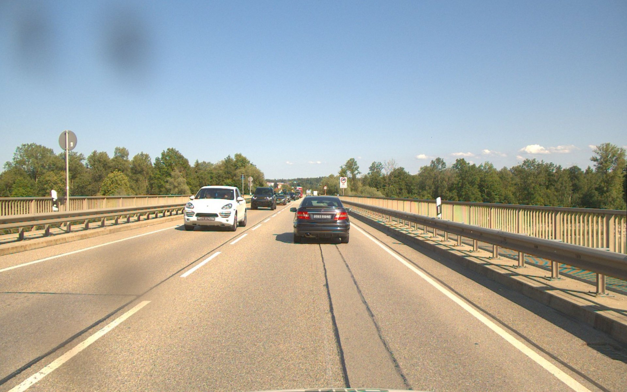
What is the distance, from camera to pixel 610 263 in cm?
643

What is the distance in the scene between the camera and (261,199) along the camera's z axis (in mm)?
45014

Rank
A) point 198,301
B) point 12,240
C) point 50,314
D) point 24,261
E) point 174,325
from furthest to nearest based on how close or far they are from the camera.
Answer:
point 12,240
point 24,261
point 198,301
point 50,314
point 174,325

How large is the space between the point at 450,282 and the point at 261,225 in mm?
14484

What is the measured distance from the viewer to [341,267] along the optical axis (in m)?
10.6

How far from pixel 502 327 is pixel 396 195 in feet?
79.9

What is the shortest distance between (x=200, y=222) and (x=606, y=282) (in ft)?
49.5

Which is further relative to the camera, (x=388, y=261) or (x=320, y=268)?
(x=388, y=261)

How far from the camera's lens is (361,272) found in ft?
32.6

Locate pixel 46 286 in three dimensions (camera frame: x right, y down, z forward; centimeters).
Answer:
(-415, 136, 803)

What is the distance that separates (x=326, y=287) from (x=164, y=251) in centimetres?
592

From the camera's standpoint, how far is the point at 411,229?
1912 centimetres

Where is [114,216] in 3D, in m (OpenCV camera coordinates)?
(-7.72, 0.86, 19.98)

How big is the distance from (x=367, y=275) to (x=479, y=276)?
79.5 inches

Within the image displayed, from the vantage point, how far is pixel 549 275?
8.37 metres

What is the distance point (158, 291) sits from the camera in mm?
7797

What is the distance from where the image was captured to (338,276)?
9.36 metres

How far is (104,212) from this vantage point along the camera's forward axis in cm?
1800

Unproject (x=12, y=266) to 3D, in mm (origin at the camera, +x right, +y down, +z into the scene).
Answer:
(-5836, 1334, 10067)

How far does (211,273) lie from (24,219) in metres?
6.25

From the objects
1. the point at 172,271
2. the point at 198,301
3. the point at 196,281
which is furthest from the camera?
the point at 172,271

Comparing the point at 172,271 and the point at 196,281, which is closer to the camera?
the point at 196,281

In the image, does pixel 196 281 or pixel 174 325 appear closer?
pixel 174 325
